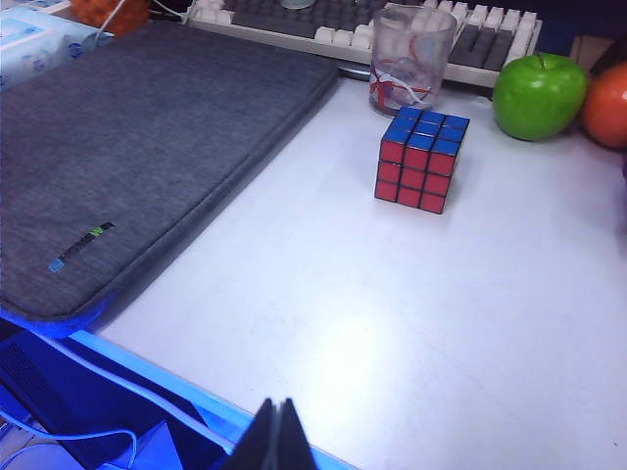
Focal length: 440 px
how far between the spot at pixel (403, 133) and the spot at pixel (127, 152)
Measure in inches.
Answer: 9.0
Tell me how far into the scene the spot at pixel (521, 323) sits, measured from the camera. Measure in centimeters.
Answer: 28.4
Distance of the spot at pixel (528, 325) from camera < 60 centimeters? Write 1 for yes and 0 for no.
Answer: 1
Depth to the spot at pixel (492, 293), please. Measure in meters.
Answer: 0.301
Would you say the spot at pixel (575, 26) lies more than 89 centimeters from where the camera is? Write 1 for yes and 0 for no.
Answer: 0
